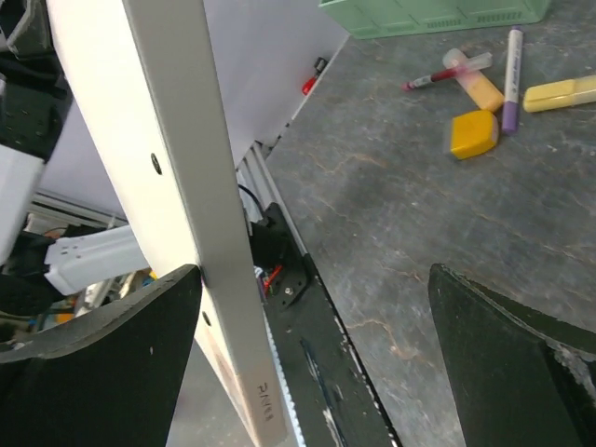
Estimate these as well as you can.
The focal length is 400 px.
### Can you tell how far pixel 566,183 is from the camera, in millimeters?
328 millimeters

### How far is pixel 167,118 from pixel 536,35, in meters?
0.429 meters

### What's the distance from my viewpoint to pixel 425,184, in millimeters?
454 millimeters

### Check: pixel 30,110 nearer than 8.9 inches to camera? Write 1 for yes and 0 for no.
0

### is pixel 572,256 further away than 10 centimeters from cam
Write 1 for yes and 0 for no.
1

